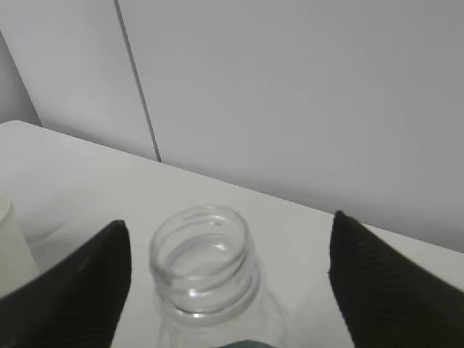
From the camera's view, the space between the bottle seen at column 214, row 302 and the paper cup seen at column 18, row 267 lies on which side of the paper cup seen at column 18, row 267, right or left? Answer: Right.
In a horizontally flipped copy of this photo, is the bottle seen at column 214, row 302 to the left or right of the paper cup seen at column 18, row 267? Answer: Left.
